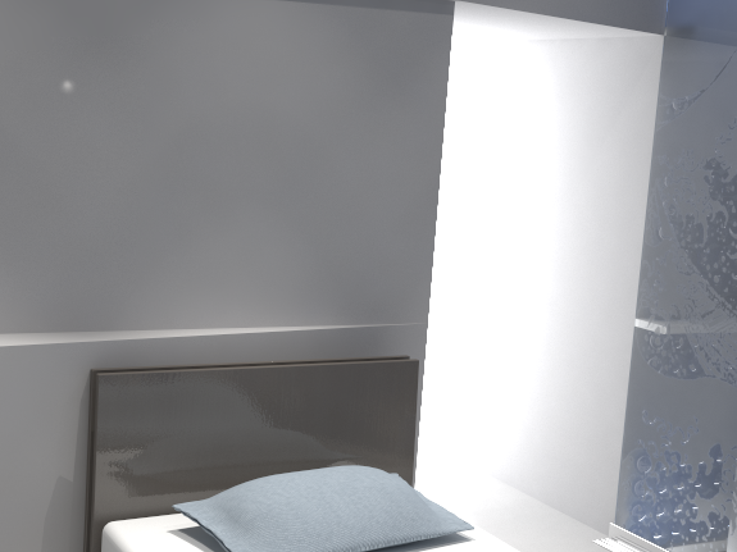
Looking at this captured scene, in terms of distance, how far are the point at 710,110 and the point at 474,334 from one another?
1771 millimetres

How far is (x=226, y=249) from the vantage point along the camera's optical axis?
3534mm

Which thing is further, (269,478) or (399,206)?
(399,206)

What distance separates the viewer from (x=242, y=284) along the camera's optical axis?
3.58 meters

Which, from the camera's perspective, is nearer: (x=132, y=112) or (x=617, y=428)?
(x=132, y=112)

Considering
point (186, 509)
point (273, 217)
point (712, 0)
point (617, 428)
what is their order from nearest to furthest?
point (186, 509)
point (273, 217)
point (712, 0)
point (617, 428)

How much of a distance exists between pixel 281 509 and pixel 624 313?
6.48 ft

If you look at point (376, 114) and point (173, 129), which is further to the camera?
point (376, 114)

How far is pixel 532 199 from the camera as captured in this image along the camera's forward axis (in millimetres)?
4983

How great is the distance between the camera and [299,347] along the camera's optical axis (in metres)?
3.64

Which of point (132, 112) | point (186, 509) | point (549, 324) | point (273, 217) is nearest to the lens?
point (186, 509)

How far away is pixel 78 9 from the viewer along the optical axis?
127 inches

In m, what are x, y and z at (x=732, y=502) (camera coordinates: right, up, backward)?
(1.28, -0.80, -3.93)

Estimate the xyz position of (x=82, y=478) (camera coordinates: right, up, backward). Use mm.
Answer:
(-800, -569, -3284)

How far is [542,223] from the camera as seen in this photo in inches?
194

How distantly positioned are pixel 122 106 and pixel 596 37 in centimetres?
214

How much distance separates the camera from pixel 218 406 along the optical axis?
336 cm

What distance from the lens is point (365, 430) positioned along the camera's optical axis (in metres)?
3.61

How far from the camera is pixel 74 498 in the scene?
3.28m

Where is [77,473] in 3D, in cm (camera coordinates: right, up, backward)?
(-81, -55, -327)

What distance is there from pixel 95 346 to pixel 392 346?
1043mm

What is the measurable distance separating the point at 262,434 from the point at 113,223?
76 cm

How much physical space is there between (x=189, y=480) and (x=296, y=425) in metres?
0.36
